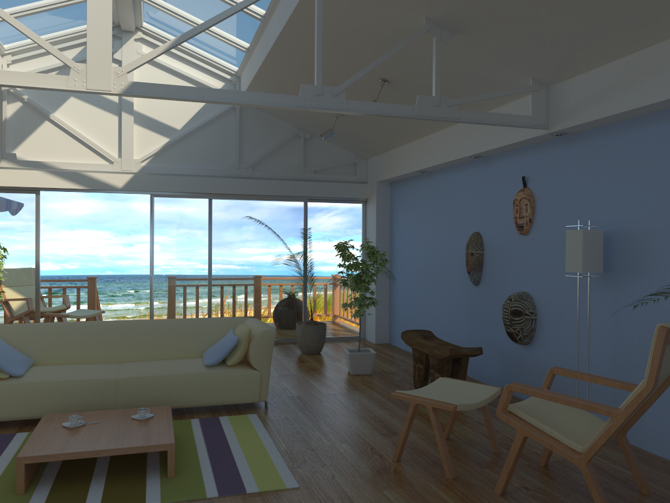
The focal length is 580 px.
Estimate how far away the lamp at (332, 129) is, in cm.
678.4
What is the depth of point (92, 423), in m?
3.583
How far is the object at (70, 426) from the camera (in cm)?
356.7
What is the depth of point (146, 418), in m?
3.730
